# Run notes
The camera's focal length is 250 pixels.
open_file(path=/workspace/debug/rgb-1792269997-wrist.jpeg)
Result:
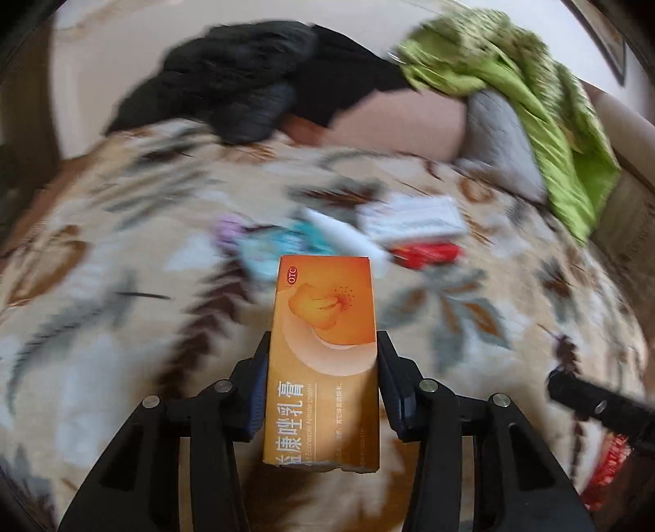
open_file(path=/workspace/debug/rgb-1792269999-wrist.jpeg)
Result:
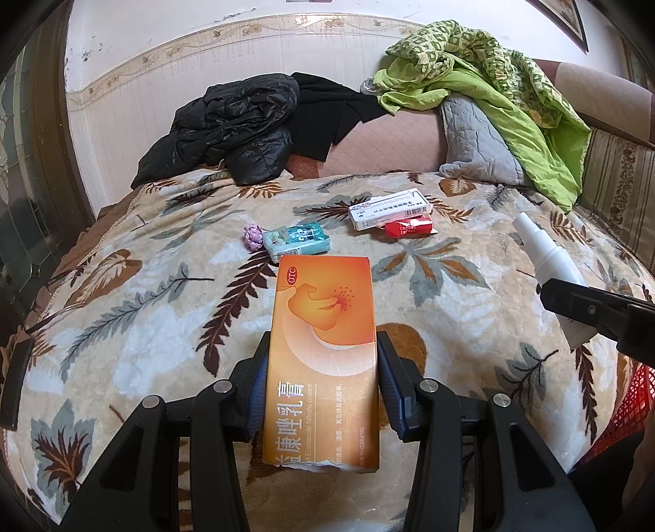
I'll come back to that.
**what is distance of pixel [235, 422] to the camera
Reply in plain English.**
Depth: 0.064 m.

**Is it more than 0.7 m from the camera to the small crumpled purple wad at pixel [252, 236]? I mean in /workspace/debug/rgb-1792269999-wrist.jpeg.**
No.

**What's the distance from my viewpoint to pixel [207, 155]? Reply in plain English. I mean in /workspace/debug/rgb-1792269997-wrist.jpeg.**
Around 0.357 m.

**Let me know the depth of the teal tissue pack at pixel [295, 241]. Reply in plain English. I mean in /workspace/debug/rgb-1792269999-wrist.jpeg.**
Around 0.294 m.

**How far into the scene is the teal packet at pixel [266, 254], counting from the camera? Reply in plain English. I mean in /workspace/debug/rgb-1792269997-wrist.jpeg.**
It's 0.203 m away.

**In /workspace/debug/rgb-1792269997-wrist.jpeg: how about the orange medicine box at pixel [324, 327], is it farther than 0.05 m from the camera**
Yes.

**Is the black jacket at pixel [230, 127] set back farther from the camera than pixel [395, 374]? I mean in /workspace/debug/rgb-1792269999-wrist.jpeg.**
Yes.

